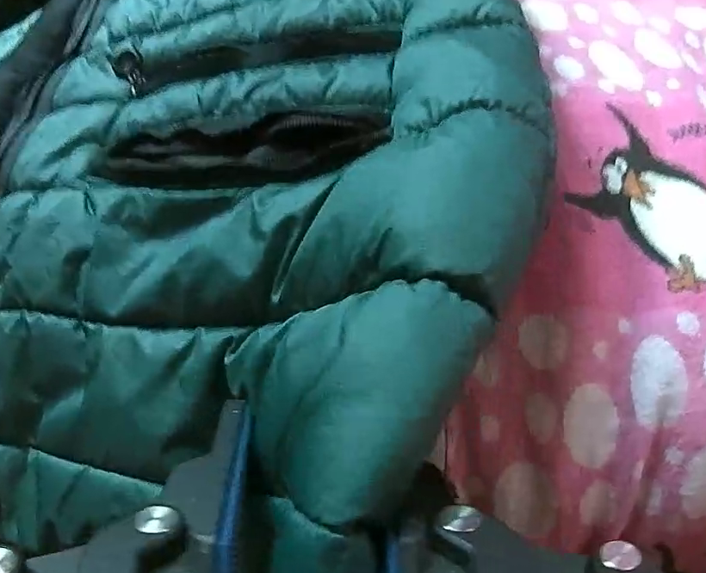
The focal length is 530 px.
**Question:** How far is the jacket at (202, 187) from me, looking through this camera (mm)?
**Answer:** Around 149 millimetres

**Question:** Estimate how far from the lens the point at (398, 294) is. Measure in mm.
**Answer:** Around 95 millimetres

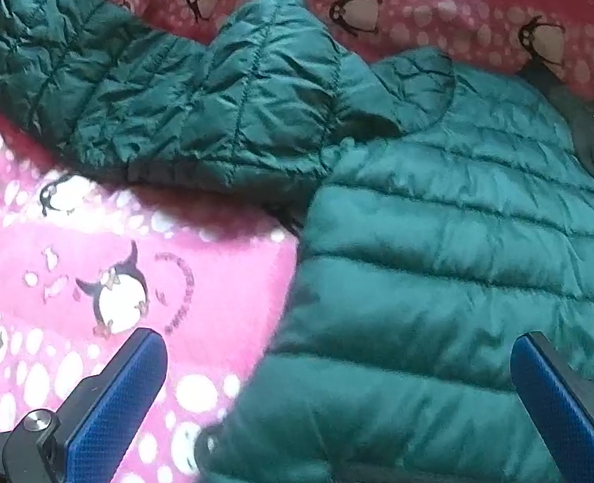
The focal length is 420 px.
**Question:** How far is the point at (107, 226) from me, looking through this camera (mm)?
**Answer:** Around 248 millimetres

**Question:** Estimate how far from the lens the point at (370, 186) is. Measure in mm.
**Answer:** Around 209 millimetres

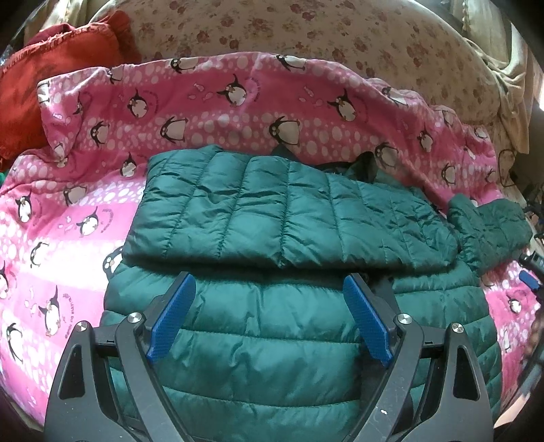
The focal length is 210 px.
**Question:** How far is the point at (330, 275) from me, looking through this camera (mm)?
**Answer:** Around 171 millimetres

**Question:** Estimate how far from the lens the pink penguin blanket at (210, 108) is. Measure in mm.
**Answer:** Around 303 millimetres

